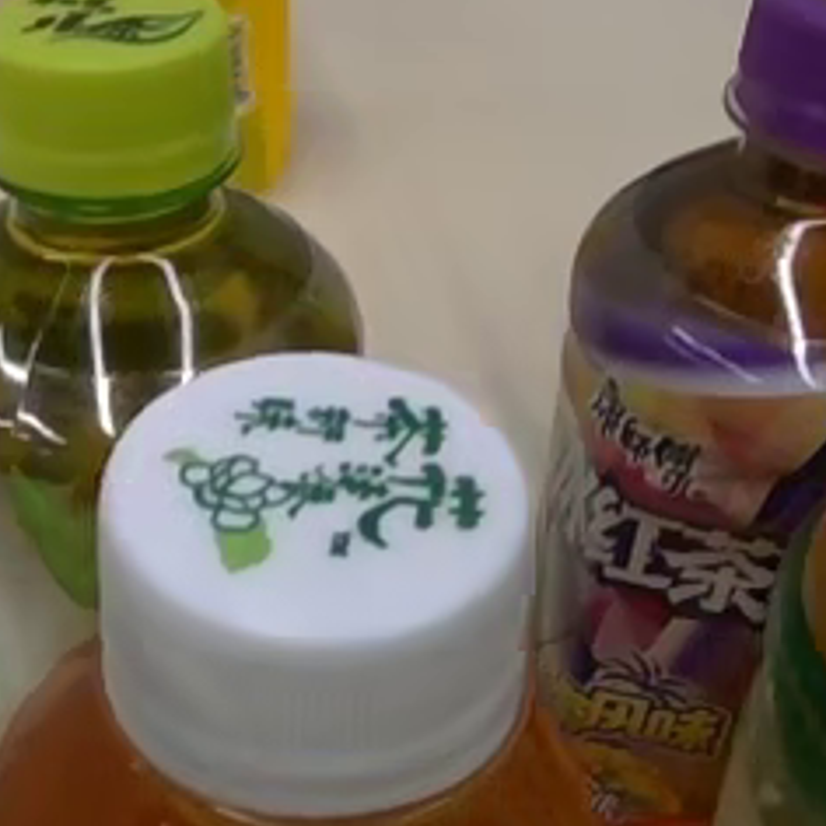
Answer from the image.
[request] Taking the white cap at (313, 512) as the starting point, is the green-capped bottle up or down in the frame?
[reply] up
[request] Is the 0.04 metres finger gap too small to fit the white cap at (313, 512)? Write 1 for yes and 0 for no.
[reply] 0
[request] Can you tell me if the white cap at (313, 512) is right or left of the green-capped bottle in this shot?
[reply] right
[request] If the gripper picked up the white cap at (313, 512), would it bring it closer to the camera or farther from the camera to place it at the green-capped bottle?
[reply] farther
